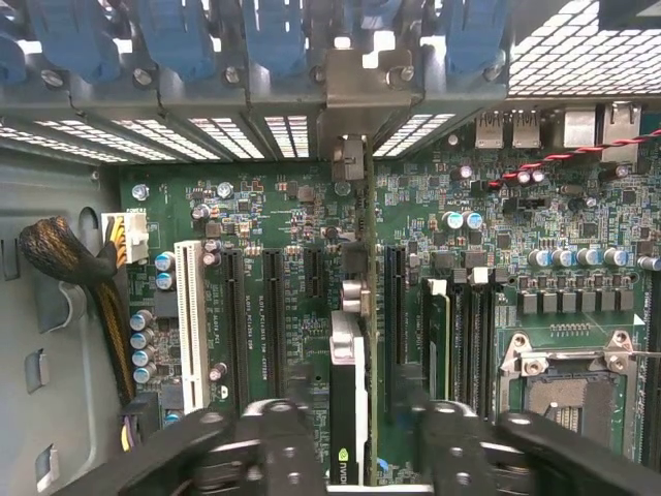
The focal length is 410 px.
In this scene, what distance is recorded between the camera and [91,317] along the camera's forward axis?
18.6 centimetres

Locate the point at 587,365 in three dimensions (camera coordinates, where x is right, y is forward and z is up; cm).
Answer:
(13.9, 21.6, -6.0)

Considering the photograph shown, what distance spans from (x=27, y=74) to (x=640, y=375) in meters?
0.291

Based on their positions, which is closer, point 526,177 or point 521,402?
point 526,177

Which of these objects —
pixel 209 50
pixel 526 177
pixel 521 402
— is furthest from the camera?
pixel 521 402

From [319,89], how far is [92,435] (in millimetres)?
184

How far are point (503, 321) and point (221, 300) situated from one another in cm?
14.8

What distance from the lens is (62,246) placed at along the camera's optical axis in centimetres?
13.7

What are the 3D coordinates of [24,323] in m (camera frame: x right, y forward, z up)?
(-0.109, 0.144, -0.025)

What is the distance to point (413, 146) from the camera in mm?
165

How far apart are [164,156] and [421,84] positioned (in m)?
0.122

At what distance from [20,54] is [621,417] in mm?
296

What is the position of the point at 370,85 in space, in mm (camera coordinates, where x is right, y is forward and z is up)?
(9, 94, 39)

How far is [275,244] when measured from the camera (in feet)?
0.676

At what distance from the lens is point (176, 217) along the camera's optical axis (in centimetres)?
20.3

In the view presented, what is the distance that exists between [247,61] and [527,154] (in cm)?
16.5

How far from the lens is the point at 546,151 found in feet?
0.646

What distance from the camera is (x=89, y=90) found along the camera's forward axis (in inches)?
3.63

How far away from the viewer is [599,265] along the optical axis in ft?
0.698

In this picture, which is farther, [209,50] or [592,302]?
[592,302]

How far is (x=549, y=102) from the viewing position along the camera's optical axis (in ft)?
0.573

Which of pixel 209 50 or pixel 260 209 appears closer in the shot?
pixel 209 50

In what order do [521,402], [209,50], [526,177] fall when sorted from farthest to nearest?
1. [521,402]
2. [526,177]
3. [209,50]
